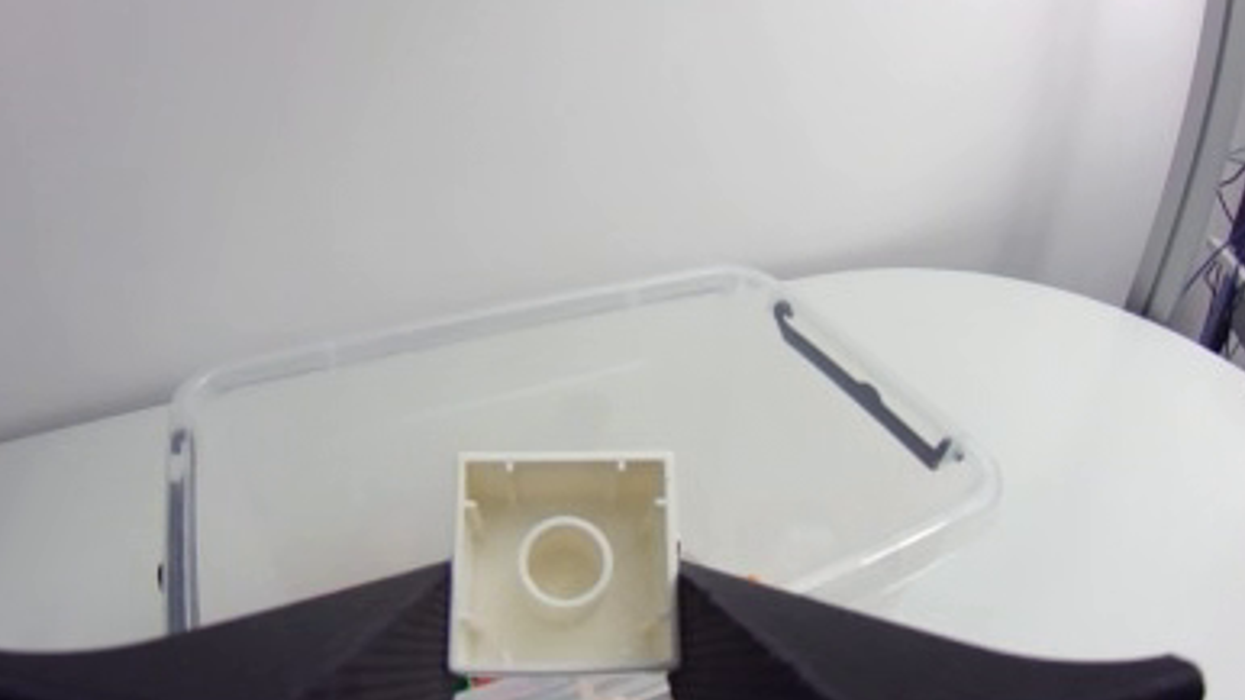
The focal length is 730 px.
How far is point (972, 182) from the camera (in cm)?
79.1
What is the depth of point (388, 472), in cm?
32.9
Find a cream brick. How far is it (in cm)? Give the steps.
Location: (566, 543)
Opposite edges: (562, 456), (562, 672)
Span in pixels = 672 - 456 = 216 px
Real span ≈ 3.1 cm
Depth = focal length · real span / span in pixels = 730 · 3.1 / 216 = 10.5 cm
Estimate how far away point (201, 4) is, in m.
0.410
